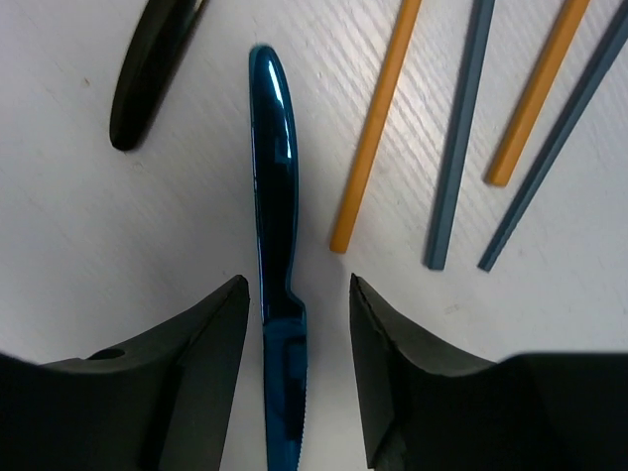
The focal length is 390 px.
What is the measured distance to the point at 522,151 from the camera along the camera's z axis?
0.151 metres

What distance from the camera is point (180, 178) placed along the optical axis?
0.153 meters

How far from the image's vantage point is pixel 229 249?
161mm

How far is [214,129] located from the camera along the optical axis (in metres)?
0.148

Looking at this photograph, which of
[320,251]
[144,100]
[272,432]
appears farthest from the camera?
[272,432]

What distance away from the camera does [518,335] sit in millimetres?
173

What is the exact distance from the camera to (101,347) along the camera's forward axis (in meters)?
0.174

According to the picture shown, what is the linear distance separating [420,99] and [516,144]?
0.040 meters

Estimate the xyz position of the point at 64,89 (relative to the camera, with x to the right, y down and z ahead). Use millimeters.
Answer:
(-93, -54, 144)

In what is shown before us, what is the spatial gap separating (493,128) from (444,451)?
0.428ft

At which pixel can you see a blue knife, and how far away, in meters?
[274, 185], 0.150 meters

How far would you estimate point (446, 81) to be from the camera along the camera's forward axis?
0.472ft

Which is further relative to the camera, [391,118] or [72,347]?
[72,347]

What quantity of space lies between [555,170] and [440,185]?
4.6cm

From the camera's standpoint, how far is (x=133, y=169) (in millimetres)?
152

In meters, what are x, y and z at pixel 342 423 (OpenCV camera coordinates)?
(0.014, 0.091, 0.186)

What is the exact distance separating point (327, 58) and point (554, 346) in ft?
0.524

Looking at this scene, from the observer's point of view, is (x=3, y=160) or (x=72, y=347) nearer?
(x=3, y=160)
